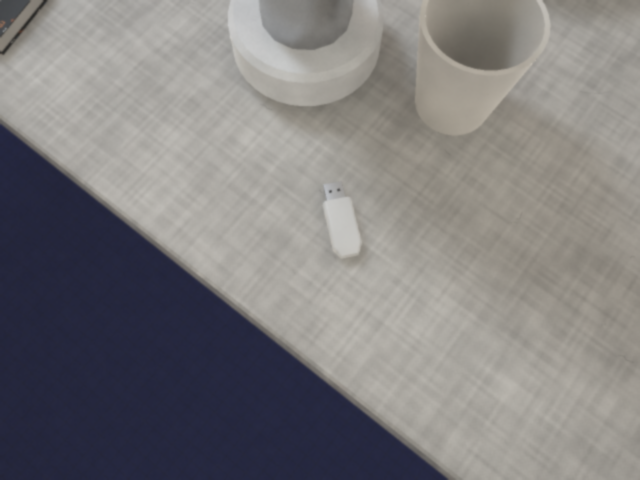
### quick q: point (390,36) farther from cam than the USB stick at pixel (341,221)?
Yes

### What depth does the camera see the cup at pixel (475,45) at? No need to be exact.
39 cm

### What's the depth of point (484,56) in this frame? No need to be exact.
39 cm

